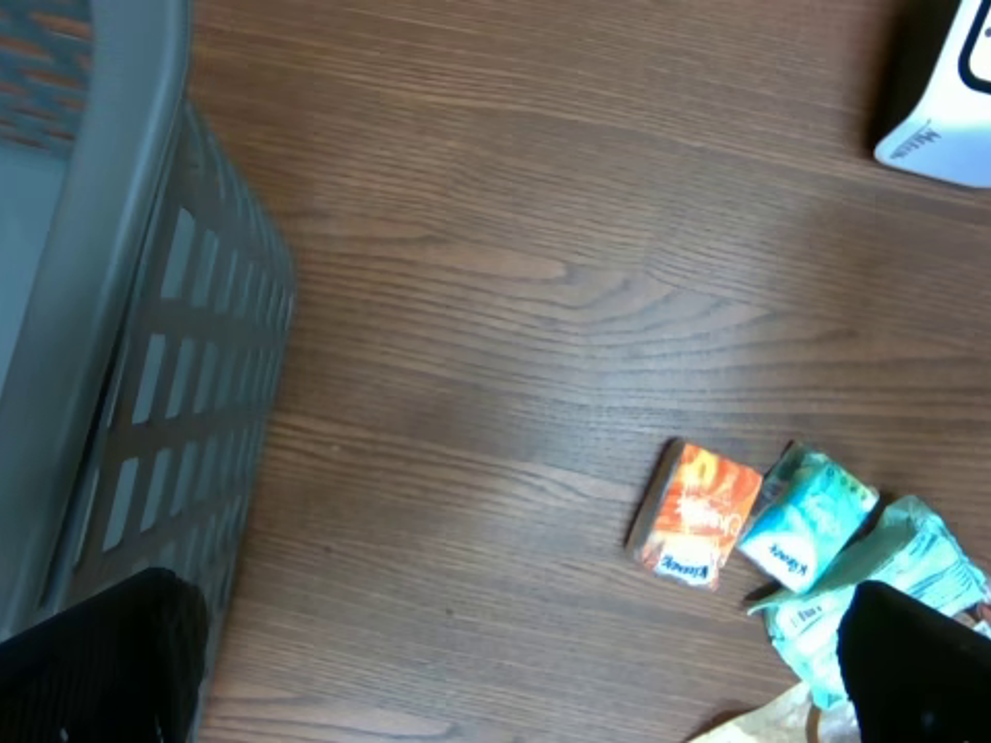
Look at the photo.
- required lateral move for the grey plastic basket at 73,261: left
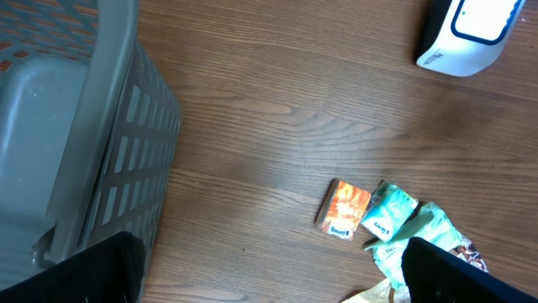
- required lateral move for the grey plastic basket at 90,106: left
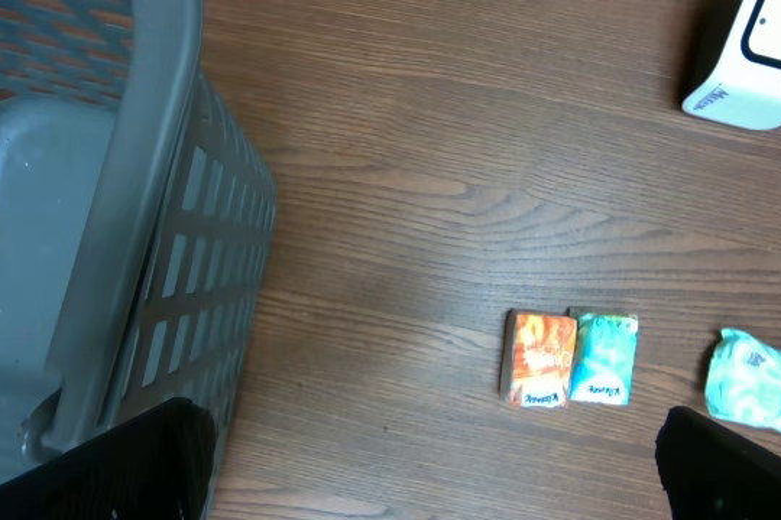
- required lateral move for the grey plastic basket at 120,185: left
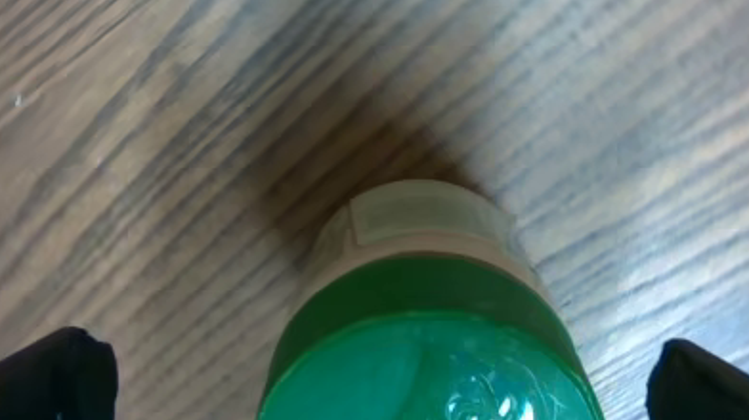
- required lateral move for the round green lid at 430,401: right
